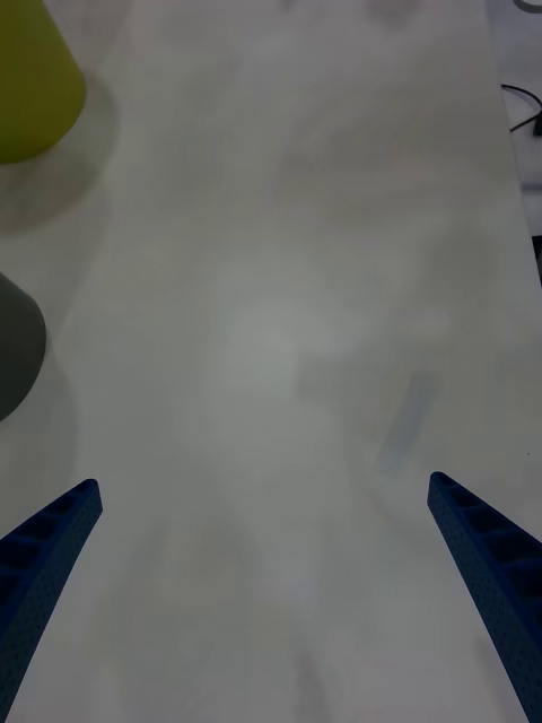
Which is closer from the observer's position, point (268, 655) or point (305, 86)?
point (268, 655)

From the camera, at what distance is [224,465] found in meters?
0.354

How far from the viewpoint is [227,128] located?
1.534 feet

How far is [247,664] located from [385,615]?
0.332 ft

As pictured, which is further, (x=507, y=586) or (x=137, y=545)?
(x=137, y=545)

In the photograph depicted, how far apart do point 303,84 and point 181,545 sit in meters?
0.463

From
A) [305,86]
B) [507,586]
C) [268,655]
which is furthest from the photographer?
[305,86]

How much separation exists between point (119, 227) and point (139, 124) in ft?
0.447

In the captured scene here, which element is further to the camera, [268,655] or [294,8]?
[294,8]

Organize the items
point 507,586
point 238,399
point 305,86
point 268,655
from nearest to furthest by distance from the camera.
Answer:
point 507,586
point 268,655
point 238,399
point 305,86

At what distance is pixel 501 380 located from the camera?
33.2 centimetres

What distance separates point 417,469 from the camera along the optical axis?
1.062 ft

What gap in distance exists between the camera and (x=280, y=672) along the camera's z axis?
0.298m

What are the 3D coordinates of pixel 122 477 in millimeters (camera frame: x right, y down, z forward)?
(-122, 94, 367)

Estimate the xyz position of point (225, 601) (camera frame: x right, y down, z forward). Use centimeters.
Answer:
(-3.2, 17.3, 32.1)

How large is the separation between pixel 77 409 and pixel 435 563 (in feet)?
1.037

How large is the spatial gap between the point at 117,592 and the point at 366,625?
0.186 metres

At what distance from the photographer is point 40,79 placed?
0.453 m

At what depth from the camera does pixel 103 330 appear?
0.417 meters

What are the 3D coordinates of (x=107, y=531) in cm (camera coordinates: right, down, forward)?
(-13.0, 13.5, 35.5)

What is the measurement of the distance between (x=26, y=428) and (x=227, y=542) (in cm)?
21.7

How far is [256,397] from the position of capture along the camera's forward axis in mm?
366

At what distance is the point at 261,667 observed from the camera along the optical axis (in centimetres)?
30.2
